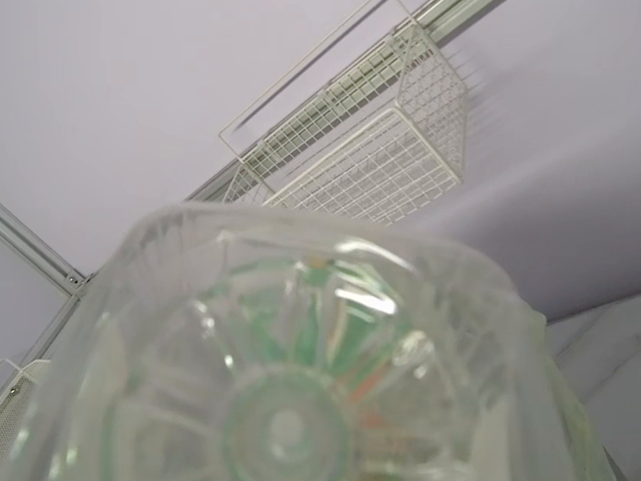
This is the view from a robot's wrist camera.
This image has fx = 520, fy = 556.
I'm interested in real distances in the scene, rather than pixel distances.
Prompt: How far does the spot at 23,146 sit from the spot at 328,86?
Response: 0.497 meters.

Prompt: How far is the spot at 23,146 beyond the spot at 329,61 as seen from the camera?
Response: 0.197 meters.

Prompt: Let me know the depth of the spot at 328,86.
Response: 0.551 meters.

Prompt: Depth estimate for the spot at 276,96, please.
Response: 0.580 meters.

Prompt: For this photo, is the spot at 437,224 or the spot at 446,97 closer to the camera?
Response: The spot at 446,97.

Prompt: I need the actual distance from the spot at 437,224 to the spot at 329,61, not the on-screen one.
Response: 0.239 meters.

Prompt: What distance is the spot at 190,93 from the camera at?
Response: 0.606 meters.

